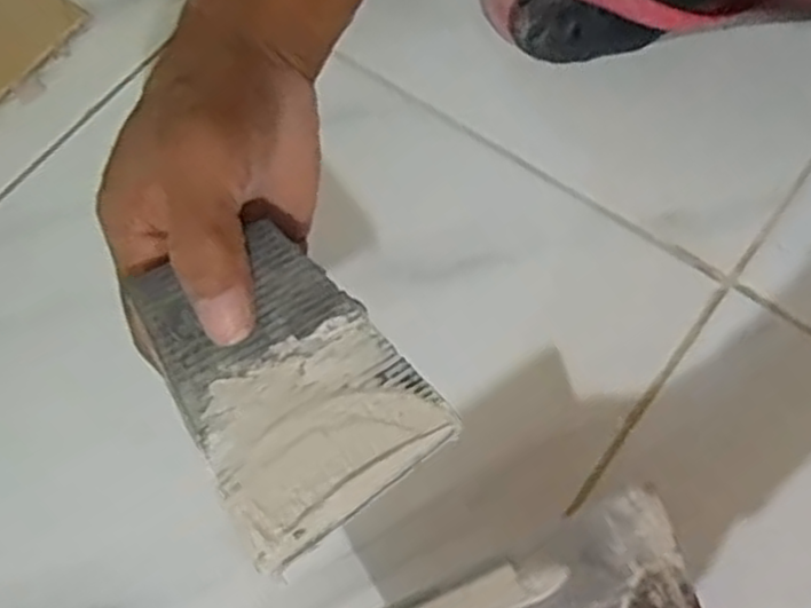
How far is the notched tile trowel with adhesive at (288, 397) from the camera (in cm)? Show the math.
Opposite edges: (162, 264), (316, 546)
Real size: about 11.1 cm
Size in the image = sqrt((316 - 162)^2 + (546 - 264)^2) = 321 px
Focal length: about 840 px
Depth = focal length * real size / size in the image = 840 * 11.1 / 321 = 29.0 cm
